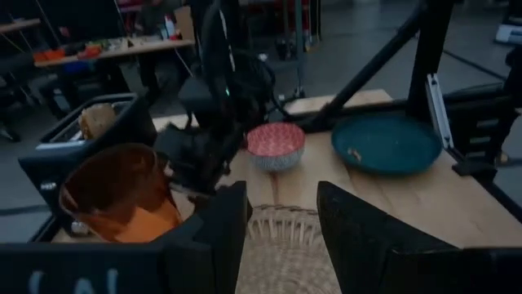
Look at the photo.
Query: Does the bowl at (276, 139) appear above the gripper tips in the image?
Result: yes
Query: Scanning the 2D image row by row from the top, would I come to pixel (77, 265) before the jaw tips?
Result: no
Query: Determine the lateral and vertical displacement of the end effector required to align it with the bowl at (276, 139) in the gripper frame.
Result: 0.016 m to the right, then 0.111 m down
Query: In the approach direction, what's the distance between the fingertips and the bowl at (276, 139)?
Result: 0.427 m
